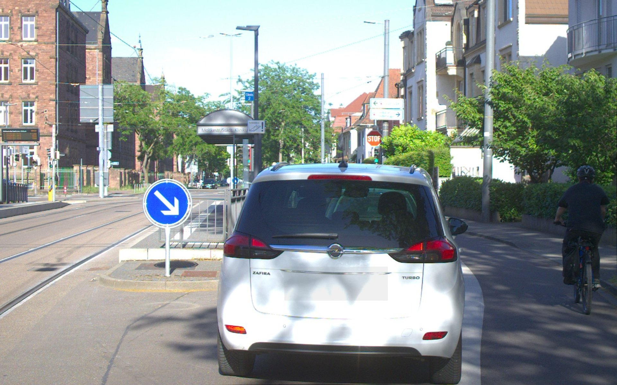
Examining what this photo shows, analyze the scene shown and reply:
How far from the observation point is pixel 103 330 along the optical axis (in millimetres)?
10846

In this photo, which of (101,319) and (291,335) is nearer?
(291,335)

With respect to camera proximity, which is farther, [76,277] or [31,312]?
[76,277]

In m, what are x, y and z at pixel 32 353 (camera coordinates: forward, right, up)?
(9.45, -2.35, -1.41)

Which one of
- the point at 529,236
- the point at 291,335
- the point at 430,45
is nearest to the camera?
the point at 291,335

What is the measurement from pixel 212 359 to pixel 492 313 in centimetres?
451

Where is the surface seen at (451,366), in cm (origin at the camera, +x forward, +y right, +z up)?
(785, 103, -126)

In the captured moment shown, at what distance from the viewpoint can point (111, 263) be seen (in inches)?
743

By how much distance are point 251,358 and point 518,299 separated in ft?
22.9

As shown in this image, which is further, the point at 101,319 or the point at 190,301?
the point at 190,301

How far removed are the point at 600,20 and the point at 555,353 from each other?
30.4 metres

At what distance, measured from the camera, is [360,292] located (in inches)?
291

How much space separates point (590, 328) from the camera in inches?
462

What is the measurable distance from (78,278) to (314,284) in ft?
30.2

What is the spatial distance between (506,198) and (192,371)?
2641 cm

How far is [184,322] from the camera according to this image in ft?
37.3

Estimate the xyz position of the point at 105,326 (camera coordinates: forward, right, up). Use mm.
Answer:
(11189, -2043, -1393)

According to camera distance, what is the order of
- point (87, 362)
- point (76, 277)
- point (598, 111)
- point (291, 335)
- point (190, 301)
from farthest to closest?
point (598, 111), point (76, 277), point (190, 301), point (87, 362), point (291, 335)

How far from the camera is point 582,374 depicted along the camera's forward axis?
889 cm

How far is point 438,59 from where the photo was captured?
2627 inches

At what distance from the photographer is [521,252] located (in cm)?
2249

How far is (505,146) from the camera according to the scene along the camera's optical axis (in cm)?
3843

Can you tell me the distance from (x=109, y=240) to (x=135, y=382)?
1817 cm
